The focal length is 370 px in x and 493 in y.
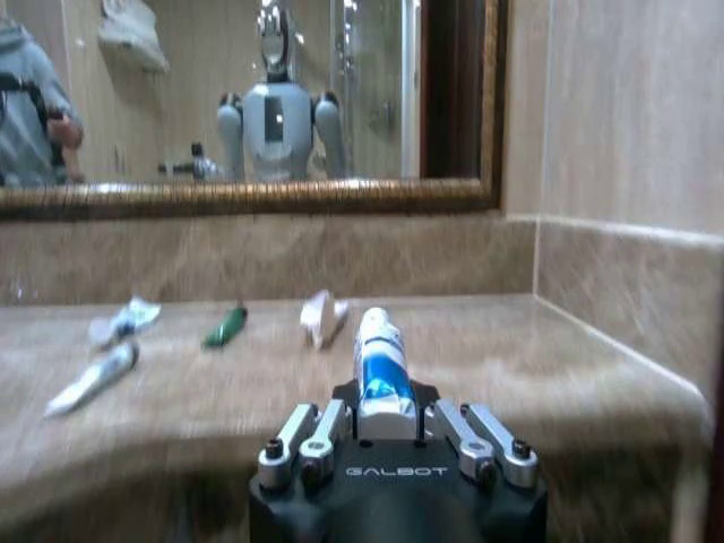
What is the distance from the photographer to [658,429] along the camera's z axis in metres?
0.399

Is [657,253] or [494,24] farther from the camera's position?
[494,24]

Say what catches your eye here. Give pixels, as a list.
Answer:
- tube (380, 362)

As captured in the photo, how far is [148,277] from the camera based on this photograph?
28.46 inches

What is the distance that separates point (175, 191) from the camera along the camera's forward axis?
688mm

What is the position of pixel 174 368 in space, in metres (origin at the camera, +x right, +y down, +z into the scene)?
(-0.239, 0.084, 0.462)

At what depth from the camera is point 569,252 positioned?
640 millimetres

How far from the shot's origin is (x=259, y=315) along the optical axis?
25.93 inches

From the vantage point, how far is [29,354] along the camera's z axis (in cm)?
50.5

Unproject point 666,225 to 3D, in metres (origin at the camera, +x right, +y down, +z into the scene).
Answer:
(0.388, -0.052, 0.466)

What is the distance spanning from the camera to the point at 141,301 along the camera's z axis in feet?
2.386

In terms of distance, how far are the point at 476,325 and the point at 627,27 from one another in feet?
1.283

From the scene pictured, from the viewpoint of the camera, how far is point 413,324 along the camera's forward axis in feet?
1.973

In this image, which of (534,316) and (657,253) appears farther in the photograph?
(534,316)

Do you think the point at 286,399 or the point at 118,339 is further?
the point at 118,339

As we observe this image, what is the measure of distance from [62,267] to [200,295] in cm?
26.9

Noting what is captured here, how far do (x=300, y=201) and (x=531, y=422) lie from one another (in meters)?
0.499
